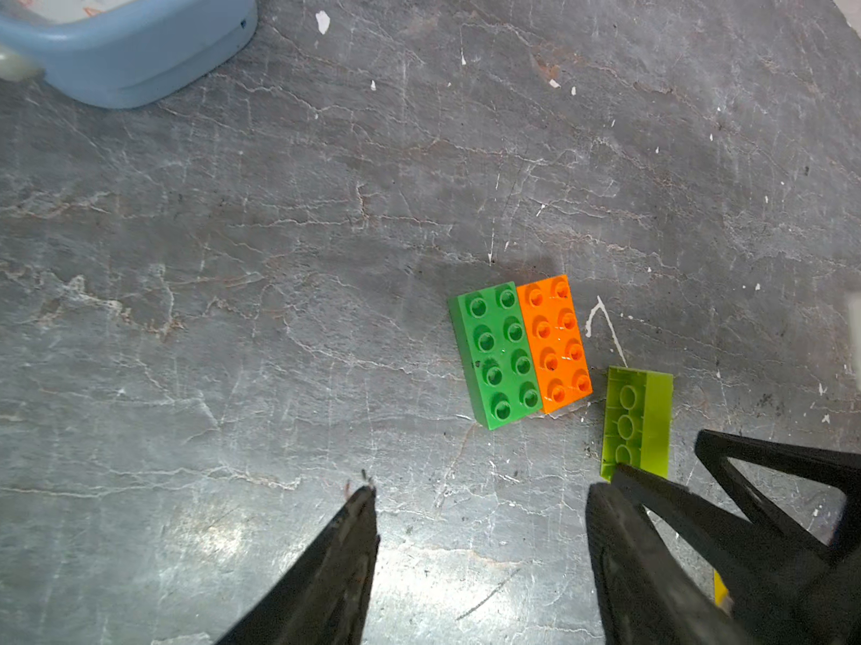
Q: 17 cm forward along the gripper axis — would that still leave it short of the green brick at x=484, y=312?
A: no
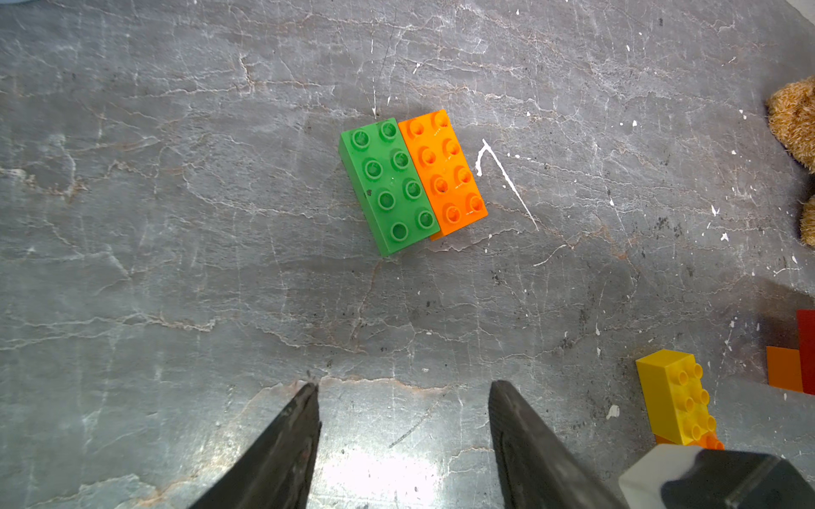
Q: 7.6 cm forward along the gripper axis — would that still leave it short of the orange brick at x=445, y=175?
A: yes
